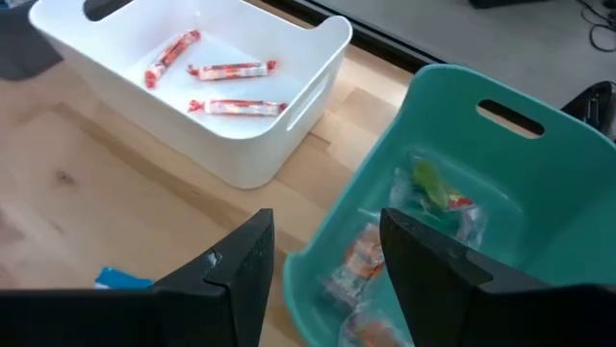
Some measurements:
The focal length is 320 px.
Q1. Straight-line distance, gripper fingertips to the teal bin at (481, 193)? I need it in centimeters. Format: JSON
A1. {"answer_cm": 19.7}

Q2. What distance is the white bin at (241, 125) from the robot's fingertips? I need it in centimeters. Format: JSON
A2. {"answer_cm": 18.2}

